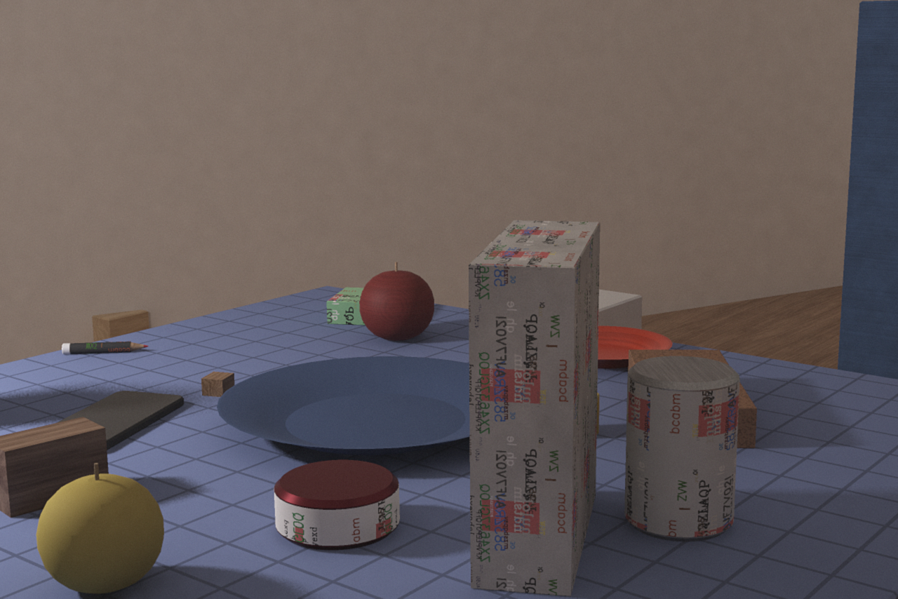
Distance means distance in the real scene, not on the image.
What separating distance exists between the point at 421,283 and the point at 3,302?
232.4 centimetres

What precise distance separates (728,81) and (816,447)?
11.926 ft

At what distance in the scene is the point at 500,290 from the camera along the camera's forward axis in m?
0.709

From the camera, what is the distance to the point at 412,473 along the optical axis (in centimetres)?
94.9

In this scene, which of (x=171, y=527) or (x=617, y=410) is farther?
(x=617, y=410)

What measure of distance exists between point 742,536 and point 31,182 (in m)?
2.859

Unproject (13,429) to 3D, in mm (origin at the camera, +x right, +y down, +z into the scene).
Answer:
(-376, 112, 1065)

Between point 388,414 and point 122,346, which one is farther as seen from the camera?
point 122,346

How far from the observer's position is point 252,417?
104.8 cm

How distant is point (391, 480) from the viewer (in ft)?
2.747

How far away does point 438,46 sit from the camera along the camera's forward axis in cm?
384.5

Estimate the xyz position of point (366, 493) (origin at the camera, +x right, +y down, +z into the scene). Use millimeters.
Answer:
(-55, 128, 815)

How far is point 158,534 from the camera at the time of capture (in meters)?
0.749

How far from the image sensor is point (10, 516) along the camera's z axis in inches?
34.28

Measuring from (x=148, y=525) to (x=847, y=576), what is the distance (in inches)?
16.92

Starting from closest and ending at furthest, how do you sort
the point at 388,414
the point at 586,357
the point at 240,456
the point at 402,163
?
the point at 586,357 < the point at 240,456 < the point at 388,414 < the point at 402,163

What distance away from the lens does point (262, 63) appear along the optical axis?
357.3cm
